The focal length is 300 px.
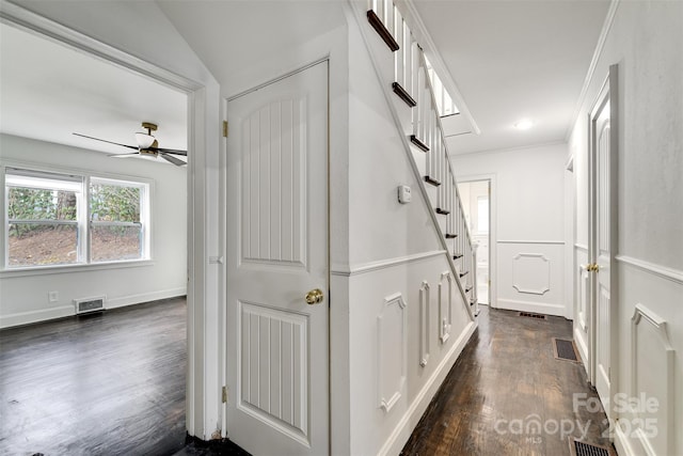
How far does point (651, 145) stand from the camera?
119cm

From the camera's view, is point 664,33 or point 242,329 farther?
point 242,329

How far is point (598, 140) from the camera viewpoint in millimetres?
2104

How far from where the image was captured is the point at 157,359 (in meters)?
2.75

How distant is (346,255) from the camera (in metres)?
1.20

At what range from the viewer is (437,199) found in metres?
2.28

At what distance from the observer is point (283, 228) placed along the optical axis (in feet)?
4.65

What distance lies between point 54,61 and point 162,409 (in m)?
2.51

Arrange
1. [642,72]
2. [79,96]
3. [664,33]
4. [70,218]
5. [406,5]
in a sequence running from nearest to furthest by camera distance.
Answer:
[664,33], [642,72], [406,5], [79,96], [70,218]

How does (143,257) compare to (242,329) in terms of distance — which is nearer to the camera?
(242,329)

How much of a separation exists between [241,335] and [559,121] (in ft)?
12.3

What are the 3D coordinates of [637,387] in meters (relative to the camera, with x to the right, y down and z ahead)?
(1.32, 0.71, 1.35)

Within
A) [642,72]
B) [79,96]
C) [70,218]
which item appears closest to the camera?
[642,72]

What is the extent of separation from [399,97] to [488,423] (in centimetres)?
195

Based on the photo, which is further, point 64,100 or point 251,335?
point 64,100

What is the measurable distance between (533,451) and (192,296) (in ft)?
6.48

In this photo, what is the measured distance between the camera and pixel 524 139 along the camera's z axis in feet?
12.8

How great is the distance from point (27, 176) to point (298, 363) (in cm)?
473

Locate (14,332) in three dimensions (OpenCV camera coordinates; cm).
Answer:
(-379, 121, 351)

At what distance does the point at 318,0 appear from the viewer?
1.19 metres

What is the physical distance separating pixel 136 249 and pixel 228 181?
14.3 ft

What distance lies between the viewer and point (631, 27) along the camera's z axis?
140 centimetres

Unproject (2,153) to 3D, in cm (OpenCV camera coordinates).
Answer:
(-408, -90, 364)
